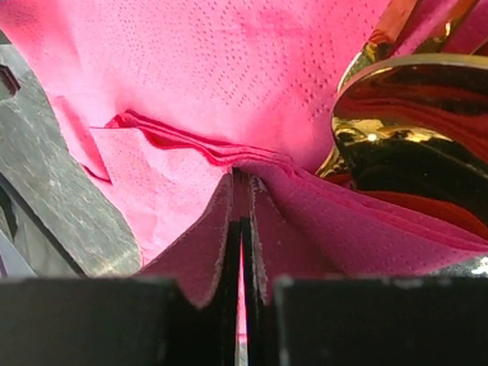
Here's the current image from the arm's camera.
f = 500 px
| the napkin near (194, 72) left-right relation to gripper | left |
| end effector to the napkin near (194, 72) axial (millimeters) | 20 |
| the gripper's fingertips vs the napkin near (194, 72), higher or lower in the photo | lower |
